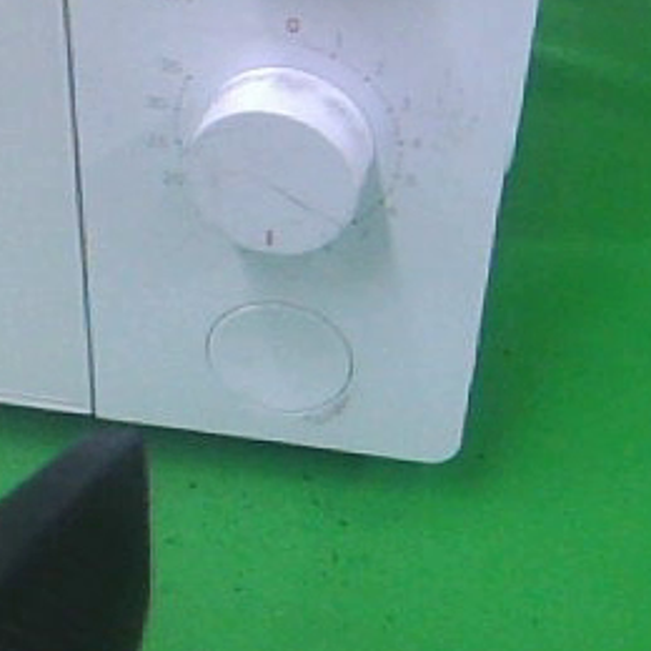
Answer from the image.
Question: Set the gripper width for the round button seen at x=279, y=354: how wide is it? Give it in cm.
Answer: 3.5 centimetres

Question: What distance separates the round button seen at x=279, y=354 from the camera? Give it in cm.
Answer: 30.1 centimetres

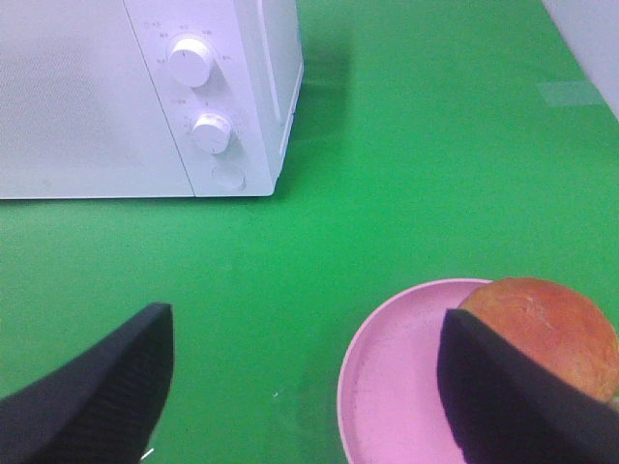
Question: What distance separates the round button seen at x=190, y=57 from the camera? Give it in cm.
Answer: 41.4 centimetres

